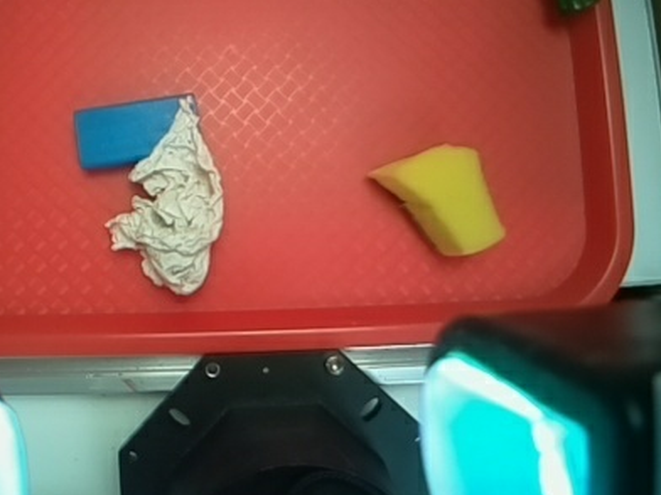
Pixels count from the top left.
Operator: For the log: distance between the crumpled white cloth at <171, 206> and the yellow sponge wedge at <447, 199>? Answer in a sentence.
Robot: The yellow sponge wedge at <447, 199> lies at a distance from the crumpled white cloth at <171, 206> of about 133 mm.
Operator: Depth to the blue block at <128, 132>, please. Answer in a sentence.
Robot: Relative to the camera, the blue block at <128, 132> sits at a depth of 255 mm.
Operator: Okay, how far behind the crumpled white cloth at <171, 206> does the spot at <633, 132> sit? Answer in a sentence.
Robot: Along the viewing axis, the spot at <633, 132> lies beyond the crumpled white cloth at <171, 206> by 72 mm.
